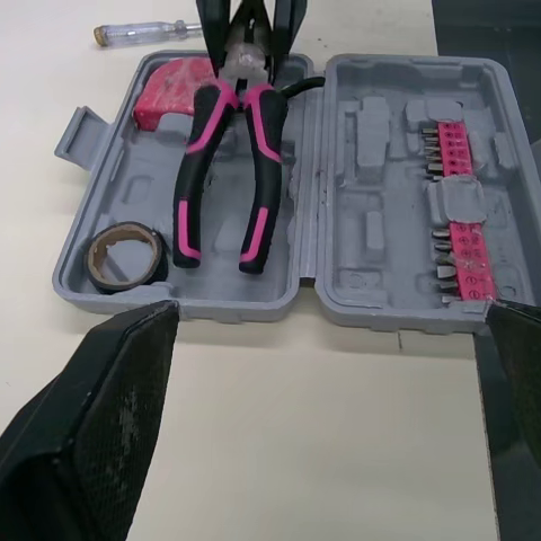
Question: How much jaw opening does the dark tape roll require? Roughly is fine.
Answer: It's about 40 millimeters across.

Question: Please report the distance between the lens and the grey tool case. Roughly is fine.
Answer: 241 millimeters, roughly.

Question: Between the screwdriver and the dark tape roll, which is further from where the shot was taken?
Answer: I think the screwdriver.

